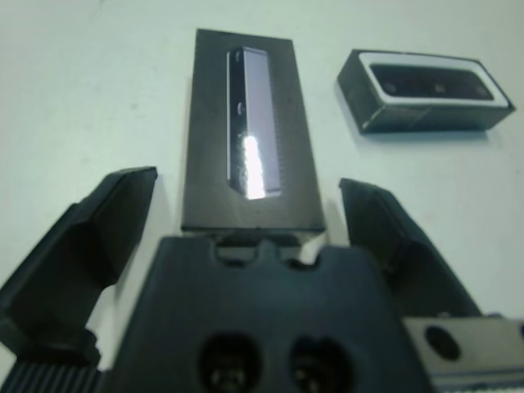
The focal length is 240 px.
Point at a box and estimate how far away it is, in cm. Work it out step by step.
Position in the image: (251, 187)
Edge pixels: (188, 134), (310, 143)
Size in the image = sqrt((310 - 188)^2 + (143 - 134)^2) = 122 px
Physical size: about 5.7 cm
Distance = focal length * physical size / size in the image = 240 * 5.7 / 122 = 11.2 cm
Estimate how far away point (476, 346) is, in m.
0.045
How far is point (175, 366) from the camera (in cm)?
3.7
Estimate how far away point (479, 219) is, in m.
0.145
